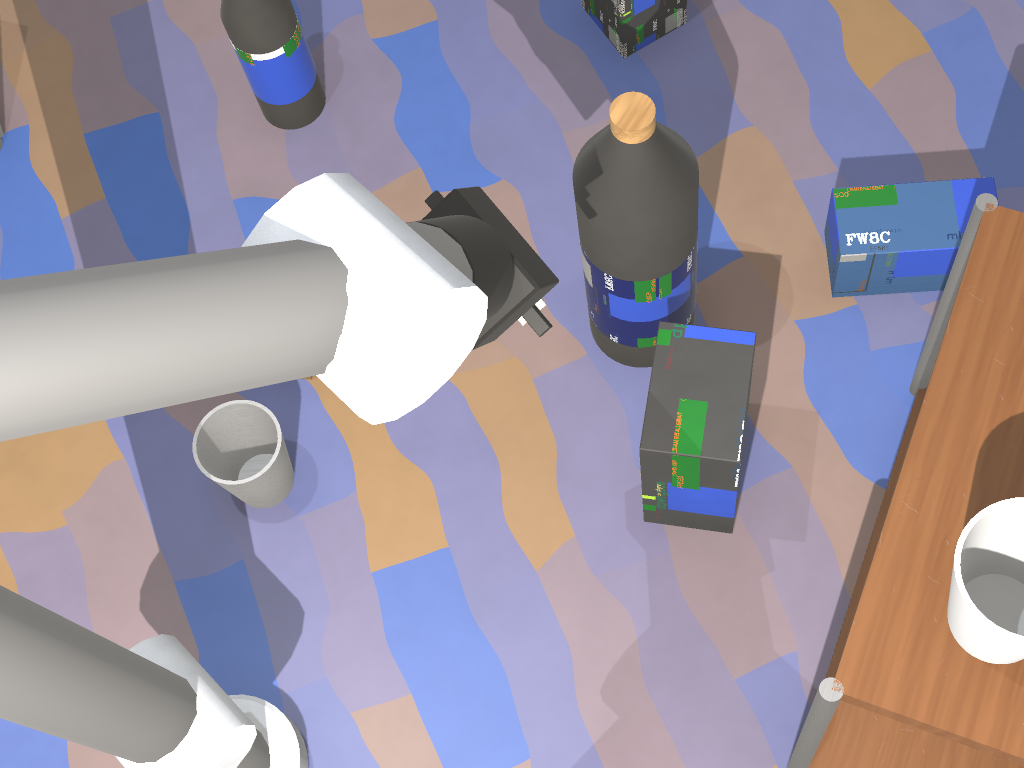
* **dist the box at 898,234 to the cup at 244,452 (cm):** 55.2
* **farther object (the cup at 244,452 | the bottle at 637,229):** cup
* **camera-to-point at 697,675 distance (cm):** 114.8
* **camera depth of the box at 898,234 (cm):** 119.7
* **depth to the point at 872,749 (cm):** 109.7
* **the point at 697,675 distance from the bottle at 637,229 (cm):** 34.7
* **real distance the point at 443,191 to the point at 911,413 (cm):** 44.5
